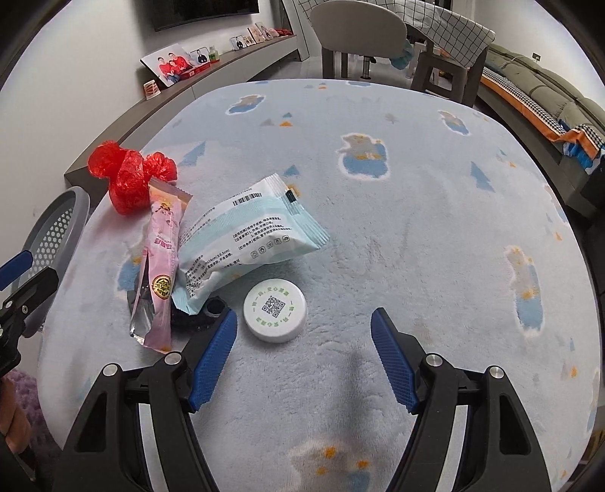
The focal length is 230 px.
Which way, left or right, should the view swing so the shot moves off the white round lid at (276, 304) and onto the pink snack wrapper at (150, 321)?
left
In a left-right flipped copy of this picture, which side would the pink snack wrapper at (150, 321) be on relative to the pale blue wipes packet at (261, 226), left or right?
right
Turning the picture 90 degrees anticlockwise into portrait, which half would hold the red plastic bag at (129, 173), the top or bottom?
bottom
